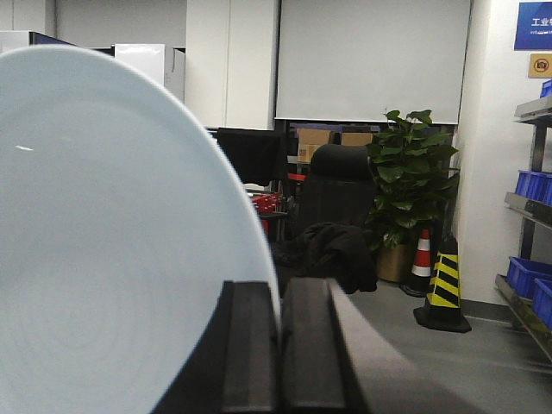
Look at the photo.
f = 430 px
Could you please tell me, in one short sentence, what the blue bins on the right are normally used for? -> They are normally used for storing and sorting small items.
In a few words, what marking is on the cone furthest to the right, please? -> Yellow and black diagonal stripes
Is it pixel (178, 316) or pixel (456, 369) that's farther from the camera? -> pixel (456, 369)
Tell me which of pixel (227, 201) and the pale blue-white plate at (112, 241) is more distant from the lens. -> the pale blue-white plate at (112, 241)
What's nearer the camera in this picture, pixel (33, 122) or pixel (212, 243)? -> pixel (212, 243)
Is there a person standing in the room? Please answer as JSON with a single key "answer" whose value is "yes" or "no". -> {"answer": "no"}
